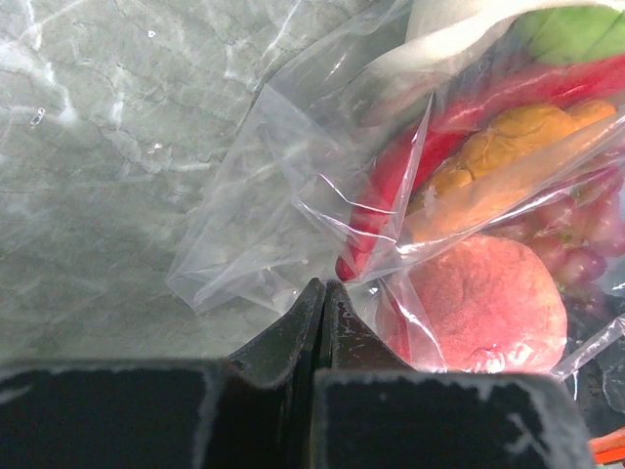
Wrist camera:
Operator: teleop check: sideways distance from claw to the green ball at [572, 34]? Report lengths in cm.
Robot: About 8.8 cm to the right, I think.
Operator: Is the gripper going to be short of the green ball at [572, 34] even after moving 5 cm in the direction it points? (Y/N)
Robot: Y
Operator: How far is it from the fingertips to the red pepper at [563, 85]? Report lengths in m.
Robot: roughly 0.115 m
